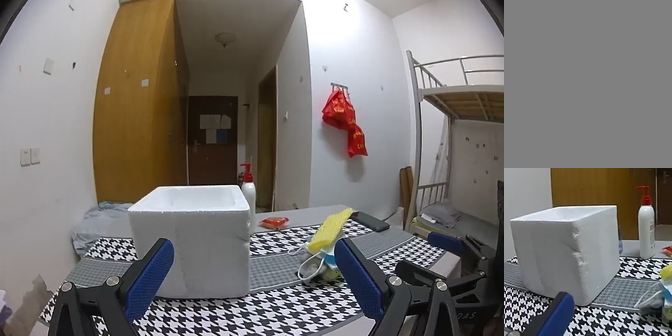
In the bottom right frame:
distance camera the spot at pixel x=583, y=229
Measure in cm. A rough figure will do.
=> 33 cm, roughly.
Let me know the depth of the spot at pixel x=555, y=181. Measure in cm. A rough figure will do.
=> About 180 cm from the camera.
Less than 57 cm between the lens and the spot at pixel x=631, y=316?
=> Yes
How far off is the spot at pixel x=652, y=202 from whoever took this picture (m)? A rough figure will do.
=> Looks like 3.40 m.
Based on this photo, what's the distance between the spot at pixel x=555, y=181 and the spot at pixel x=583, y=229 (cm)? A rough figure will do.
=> I'd say 163 cm.
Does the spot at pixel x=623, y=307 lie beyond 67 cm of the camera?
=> No
